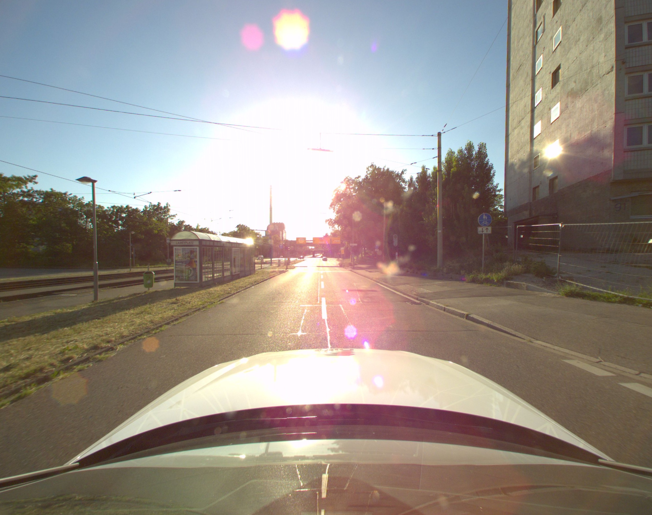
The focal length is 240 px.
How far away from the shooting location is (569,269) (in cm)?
994

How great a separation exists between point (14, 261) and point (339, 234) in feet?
206

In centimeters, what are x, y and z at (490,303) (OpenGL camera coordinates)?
(449, -132, -684)

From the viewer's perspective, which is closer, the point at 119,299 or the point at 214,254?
the point at 119,299

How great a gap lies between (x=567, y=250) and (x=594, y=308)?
47.8 feet

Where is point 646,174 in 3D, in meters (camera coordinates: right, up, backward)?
(16.17, 4.14, -12.47)

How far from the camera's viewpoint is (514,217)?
83.1 feet

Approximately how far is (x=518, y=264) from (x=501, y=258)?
1.58 metres

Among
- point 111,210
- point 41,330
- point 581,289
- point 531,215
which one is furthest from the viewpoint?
point 111,210

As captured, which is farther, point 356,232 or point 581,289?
point 356,232

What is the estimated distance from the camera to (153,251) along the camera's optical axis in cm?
5092

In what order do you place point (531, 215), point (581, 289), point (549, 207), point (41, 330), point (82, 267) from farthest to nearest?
point (82, 267) > point (531, 215) > point (549, 207) > point (581, 289) > point (41, 330)

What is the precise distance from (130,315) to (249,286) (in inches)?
237

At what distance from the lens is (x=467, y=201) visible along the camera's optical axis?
52.0ft

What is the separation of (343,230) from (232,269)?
60.5 metres

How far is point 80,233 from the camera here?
40345mm

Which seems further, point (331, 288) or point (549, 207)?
point (549, 207)

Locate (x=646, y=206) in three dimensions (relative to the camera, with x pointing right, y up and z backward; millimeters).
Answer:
(16972, 2641, -13126)

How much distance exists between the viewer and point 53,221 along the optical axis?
38131 millimetres

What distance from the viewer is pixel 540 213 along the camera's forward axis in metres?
20.7

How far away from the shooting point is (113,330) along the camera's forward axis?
4.90 metres

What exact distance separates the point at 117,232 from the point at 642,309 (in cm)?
5958

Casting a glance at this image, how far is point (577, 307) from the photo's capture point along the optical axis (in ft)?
19.1
